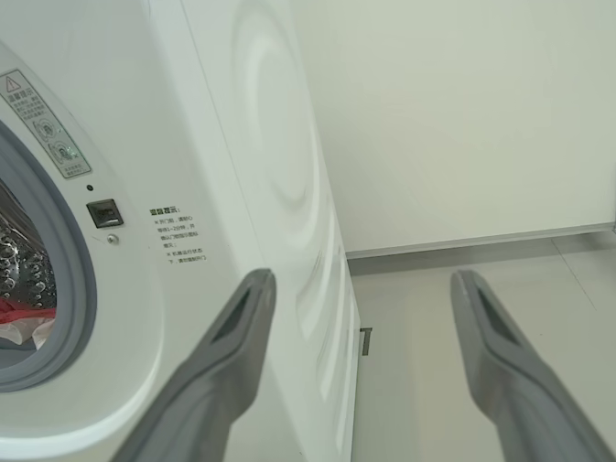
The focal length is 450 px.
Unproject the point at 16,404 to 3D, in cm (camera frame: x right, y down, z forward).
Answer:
(-26.7, 15.9, 41.2)

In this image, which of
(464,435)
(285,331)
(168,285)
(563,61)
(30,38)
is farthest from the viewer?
(563,61)

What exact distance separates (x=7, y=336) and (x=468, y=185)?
73.2 cm

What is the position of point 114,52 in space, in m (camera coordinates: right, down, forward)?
(-0.104, -0.095, 0.259)

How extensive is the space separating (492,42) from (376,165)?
0.901ft

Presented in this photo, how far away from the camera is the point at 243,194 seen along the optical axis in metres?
0.335

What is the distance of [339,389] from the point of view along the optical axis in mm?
546

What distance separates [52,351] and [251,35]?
316 mm

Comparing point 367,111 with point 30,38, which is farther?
point 367,111

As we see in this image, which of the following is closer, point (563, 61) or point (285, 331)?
point (285, 331)

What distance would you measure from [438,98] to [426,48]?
8.1 centimetres

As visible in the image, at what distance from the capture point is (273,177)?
0.413 m

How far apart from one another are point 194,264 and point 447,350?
0.533m

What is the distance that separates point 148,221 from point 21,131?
0.097 metres

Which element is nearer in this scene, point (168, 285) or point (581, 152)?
point (168, 285)

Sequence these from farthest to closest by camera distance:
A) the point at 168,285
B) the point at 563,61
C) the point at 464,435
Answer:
the point at 563,61 → the point at 464,435 → the point at 168,285

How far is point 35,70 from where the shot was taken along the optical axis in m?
0.269

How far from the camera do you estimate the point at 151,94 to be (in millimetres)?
266

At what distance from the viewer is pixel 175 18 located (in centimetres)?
27.5

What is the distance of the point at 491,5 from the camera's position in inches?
28.17

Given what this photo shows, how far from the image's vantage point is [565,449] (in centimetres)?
5.9

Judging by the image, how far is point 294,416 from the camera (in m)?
0.363

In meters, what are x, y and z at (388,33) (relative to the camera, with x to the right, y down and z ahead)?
(0.129, -0.321, 0.757)
